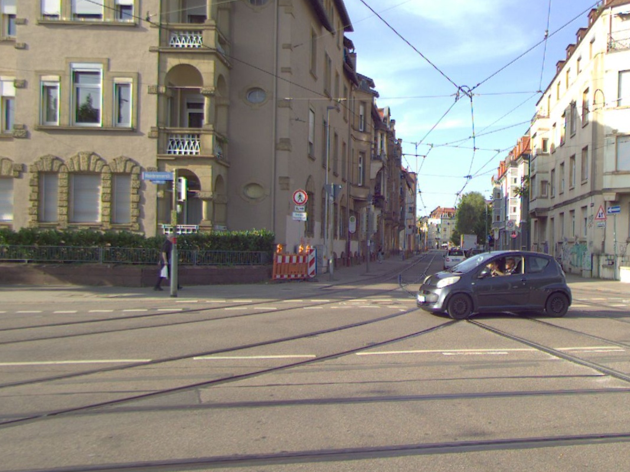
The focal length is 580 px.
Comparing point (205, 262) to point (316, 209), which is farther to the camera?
point (316, 209)

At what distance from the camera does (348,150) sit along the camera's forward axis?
41207 mm

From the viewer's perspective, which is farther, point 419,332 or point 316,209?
point 316,209

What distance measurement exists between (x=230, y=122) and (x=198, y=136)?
2.23m

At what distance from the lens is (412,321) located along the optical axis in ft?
35.3

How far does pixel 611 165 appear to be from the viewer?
28.7 metres

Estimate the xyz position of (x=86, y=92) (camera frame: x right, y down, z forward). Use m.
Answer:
(-10.34, -6.37, 28.96)

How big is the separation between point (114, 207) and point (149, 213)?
4.71 feet

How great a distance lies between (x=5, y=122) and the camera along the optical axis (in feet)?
89.1

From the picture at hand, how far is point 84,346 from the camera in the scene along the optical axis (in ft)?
26.7

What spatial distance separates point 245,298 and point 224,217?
452 inches

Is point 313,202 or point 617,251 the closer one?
point 617,251

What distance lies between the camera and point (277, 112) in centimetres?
2519

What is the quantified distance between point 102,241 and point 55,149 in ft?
19.3

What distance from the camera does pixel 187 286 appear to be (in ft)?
57.9

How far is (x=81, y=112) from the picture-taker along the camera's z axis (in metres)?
28.0

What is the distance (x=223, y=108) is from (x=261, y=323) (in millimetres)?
16776

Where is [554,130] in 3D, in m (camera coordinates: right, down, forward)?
(17.53, -7.46, 40.70)

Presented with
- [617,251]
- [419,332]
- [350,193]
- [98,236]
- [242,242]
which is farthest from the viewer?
[350,193]

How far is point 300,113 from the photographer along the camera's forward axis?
27716mm

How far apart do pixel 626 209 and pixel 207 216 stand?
70.1ft

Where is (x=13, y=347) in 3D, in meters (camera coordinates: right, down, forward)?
(-3.73, 1.35, 7.98)

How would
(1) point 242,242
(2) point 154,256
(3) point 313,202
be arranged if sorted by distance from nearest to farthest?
1. (2) point 154,256
2. (1) point 242,242
3. (3) point 313,202
